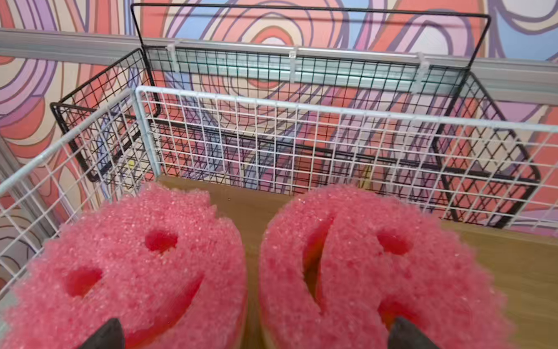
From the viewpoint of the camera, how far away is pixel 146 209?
141 millimetres

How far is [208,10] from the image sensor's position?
0.35m

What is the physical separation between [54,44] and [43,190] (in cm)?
41.3

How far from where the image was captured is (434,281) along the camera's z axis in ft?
0.40

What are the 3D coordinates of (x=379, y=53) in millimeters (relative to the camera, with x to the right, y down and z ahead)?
(108, -124, 318)

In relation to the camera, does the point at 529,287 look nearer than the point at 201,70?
Yes

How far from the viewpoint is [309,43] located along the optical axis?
1.159 ft

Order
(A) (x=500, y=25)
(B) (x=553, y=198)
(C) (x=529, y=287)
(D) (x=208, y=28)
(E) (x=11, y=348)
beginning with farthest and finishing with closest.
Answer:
(B) (x=553, y=198) > (D) (x=208, y=28) > (A) (x=500, y=25) > (C) (x=529, y=287) > (E) (x=11, y=348)

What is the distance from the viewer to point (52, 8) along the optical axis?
0.37 metres

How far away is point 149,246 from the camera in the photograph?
0.433 feet

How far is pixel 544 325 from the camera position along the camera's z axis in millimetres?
156

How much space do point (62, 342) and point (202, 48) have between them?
1.036 ft

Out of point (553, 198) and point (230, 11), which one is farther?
point (553, 198)

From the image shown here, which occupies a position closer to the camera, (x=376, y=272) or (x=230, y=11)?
(x=376, y=272)

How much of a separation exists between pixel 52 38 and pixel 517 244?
0.56 meters

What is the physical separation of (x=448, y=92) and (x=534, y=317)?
0.22 metres

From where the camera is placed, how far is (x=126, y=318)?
0.10 m

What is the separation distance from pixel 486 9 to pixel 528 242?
23.3 cm

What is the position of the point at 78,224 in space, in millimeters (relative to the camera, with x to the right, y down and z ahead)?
(-102, 24, 133)

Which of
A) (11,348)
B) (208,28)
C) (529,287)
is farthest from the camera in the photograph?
(208,28)

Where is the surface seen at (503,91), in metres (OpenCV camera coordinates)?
(0.234, -0.082, 0.320)

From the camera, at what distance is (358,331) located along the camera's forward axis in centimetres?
10.2

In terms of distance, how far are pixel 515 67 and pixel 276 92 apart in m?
0.25
